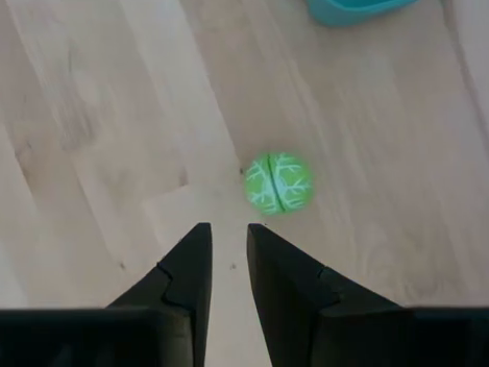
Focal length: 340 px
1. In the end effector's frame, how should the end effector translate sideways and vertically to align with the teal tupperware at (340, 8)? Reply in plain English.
Go 7.8cm right and 8.7cm up.
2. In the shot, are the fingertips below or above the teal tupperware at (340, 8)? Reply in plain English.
The fingertips appear below the teal tupperware at (340, 8) in the shot.
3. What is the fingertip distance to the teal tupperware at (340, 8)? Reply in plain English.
Something like 18.4cm.
